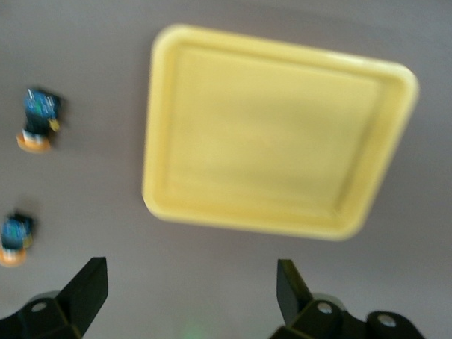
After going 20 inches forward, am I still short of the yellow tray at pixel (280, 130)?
no

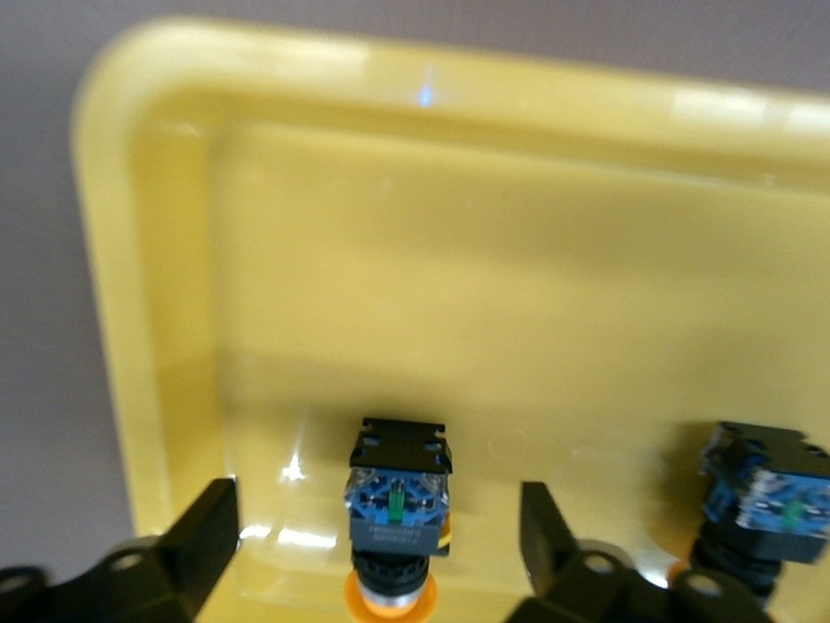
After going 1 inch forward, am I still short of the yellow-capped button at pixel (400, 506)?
no

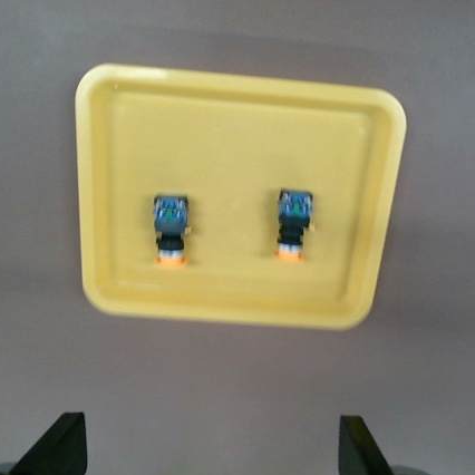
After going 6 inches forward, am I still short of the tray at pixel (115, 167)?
yes

